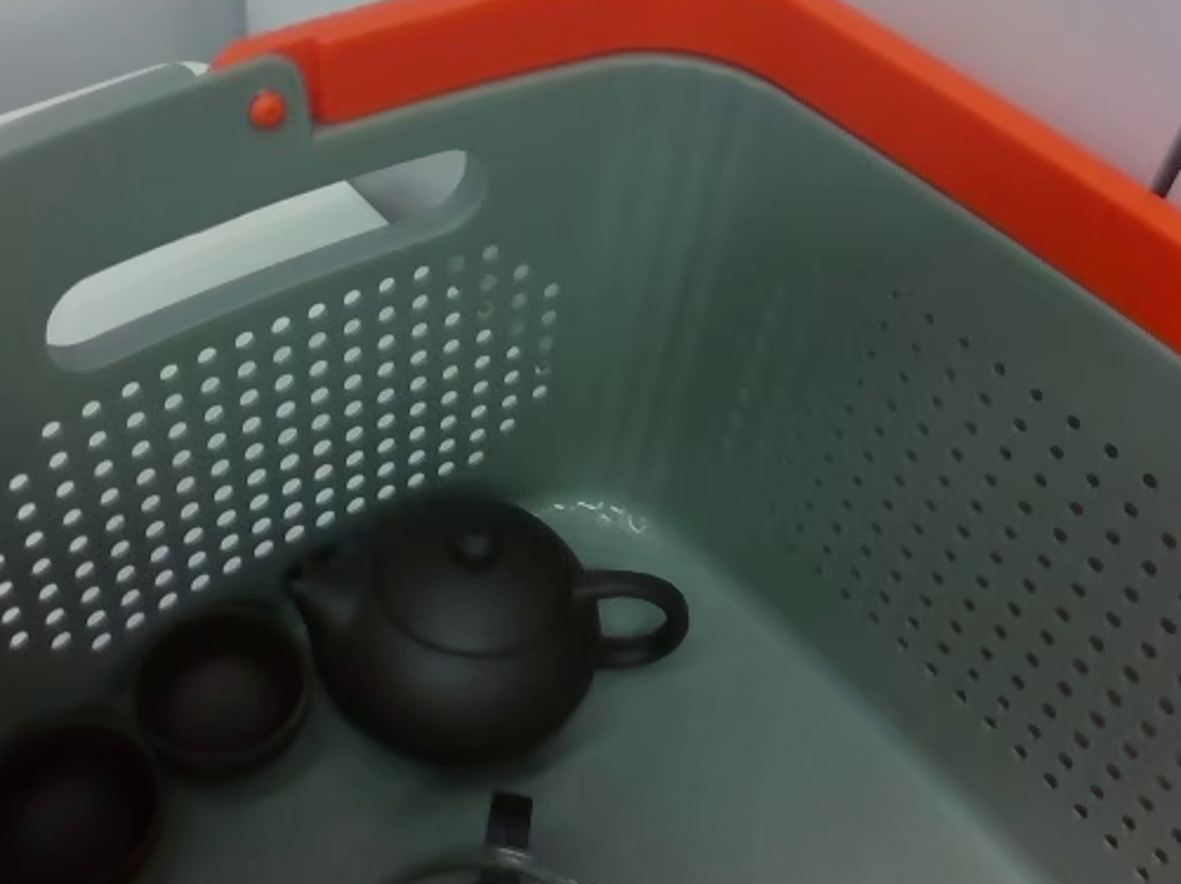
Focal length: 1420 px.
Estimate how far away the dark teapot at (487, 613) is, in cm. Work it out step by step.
Physical span ≈ 6.8 cm
Endpoints: (421, 502), (555, 726)
Apparent span = sqrt((555 - 421)^2 + (726 - 502)^2) = 261 px
Distance = focal length * physical span / apparent span = 1420 * 6.8 / 261 = 37.0 cm
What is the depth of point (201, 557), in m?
0.371
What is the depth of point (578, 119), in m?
0.349
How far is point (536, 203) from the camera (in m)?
0.362
